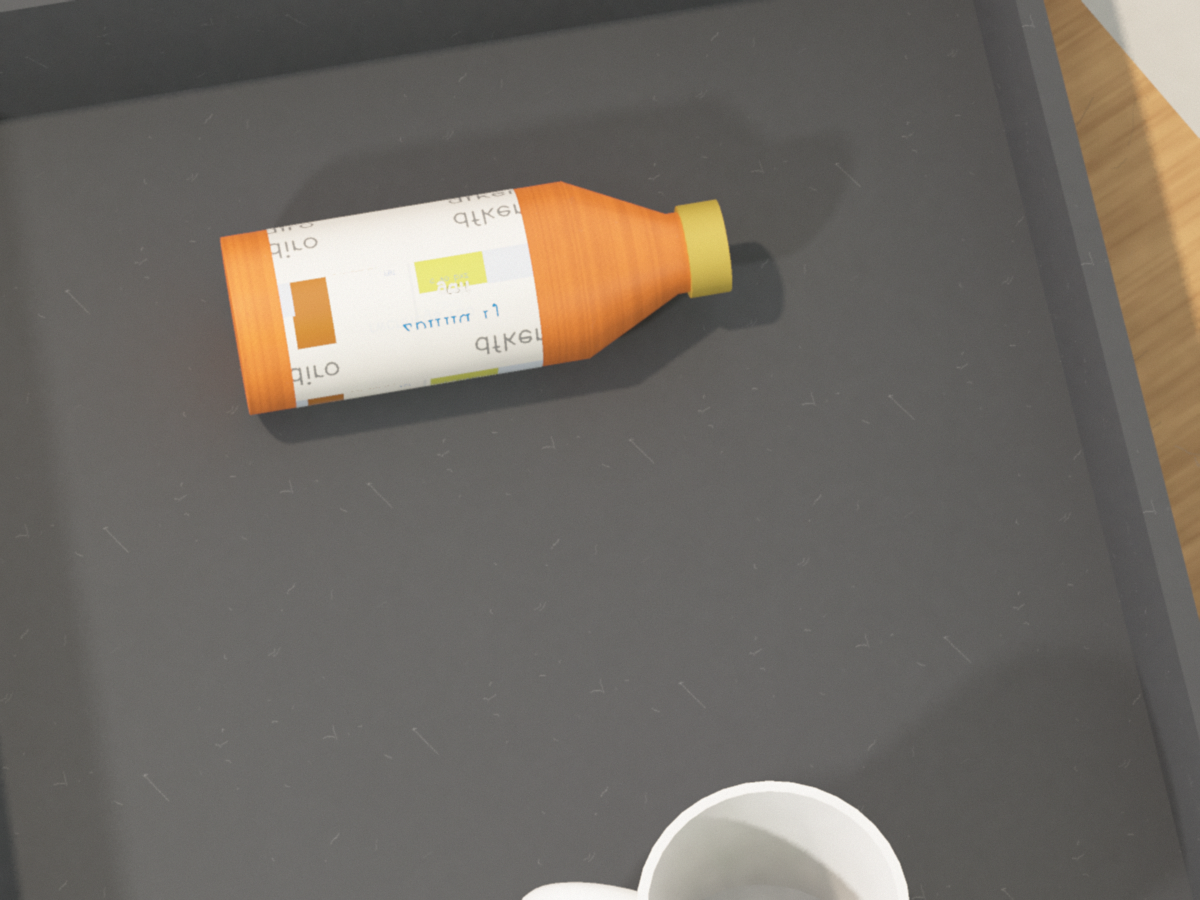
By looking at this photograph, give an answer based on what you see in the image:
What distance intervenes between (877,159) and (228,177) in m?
0.215

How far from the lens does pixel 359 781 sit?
1616 millimetres

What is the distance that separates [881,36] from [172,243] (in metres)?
0.247

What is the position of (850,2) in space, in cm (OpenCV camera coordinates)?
(8.4, -15.0, 172.9)

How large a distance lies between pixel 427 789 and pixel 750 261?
0.211m

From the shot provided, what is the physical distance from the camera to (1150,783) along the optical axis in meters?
1.617

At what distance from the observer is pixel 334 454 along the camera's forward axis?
1661 millimetres

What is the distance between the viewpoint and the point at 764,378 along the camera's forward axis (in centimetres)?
167.3

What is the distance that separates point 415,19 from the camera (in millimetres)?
1699

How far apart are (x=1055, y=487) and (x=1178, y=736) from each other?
113 mm

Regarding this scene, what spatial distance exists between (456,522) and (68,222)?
0.549 feet

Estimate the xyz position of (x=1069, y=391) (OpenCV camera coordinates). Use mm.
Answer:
(152, -19, 1670)

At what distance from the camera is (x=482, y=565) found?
164.6cm

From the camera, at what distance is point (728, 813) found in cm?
153.3

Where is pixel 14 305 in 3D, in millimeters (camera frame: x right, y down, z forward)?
(-191, -47, 1682)

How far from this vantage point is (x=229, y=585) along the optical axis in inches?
64.67

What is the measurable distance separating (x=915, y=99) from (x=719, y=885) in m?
0.288

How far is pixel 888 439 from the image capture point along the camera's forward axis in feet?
5.460
